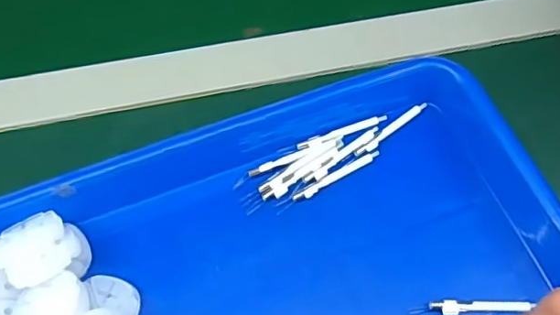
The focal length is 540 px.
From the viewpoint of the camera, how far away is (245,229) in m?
0.31

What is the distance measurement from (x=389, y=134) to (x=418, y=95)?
34mm

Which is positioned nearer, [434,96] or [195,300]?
[195,300]

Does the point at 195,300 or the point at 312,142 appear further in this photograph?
the point at 312,142

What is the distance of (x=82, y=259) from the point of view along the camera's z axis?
0.976 feet

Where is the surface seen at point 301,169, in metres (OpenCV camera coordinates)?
(0.014, 0.007, 0.321)

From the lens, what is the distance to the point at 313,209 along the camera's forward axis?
0.31 m

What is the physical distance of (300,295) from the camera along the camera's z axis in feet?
0.96

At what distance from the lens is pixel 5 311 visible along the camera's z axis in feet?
0.90

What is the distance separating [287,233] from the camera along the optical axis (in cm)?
30.7

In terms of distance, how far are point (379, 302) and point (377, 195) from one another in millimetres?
61

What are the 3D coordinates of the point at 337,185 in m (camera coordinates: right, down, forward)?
(0.035, 0.016, 0.318)

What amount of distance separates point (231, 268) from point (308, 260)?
0.04m

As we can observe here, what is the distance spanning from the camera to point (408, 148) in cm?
32.8

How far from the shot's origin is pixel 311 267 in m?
0.30

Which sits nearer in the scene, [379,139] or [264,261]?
[264,261]

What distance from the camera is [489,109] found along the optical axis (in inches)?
12.51

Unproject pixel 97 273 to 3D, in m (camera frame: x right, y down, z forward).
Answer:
(-0.096, 0.061, 0.295)

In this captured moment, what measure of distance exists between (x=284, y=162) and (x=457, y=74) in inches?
4.75

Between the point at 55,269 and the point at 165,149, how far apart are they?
0.301 ft

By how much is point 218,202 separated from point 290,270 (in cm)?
5.8
